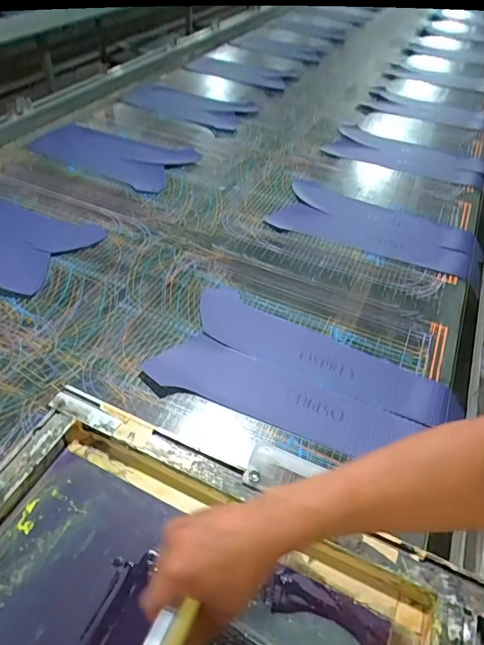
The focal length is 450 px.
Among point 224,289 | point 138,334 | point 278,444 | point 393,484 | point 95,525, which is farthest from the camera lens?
point 224,289

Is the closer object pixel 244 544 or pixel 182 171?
pixel 244 544

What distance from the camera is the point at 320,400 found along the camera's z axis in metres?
0.641

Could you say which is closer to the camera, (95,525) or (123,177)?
(95,525)

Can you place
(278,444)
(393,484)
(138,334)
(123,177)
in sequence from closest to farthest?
(393,484) → (278,444) → (138,334) → (123,177)

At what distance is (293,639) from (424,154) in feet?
3.486

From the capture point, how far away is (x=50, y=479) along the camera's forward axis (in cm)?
54.3

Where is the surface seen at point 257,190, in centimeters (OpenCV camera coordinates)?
(3.5, -30.3, 103.1)

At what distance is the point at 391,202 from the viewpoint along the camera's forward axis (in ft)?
3.313

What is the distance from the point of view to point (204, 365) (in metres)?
0.668

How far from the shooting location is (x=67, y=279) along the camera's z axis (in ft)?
2.604

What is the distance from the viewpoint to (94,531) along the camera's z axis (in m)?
0.502

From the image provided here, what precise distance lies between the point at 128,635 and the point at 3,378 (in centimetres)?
38.0

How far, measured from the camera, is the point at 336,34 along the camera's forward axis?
1.625 meters

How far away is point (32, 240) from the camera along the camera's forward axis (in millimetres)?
863

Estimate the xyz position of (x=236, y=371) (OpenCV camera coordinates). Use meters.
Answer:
(-0.008, 0.074, 0.673)

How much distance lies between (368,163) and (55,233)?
734 millimetres

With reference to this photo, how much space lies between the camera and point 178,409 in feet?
2.036

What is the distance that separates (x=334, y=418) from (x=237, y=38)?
149.7cm

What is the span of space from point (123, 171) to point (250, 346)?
58.4 centimetres

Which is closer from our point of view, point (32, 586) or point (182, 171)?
point (32, 586)

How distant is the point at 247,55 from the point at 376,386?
4.574 feet

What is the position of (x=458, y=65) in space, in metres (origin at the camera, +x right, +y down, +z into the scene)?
(0.763, -0.907, 1.582)
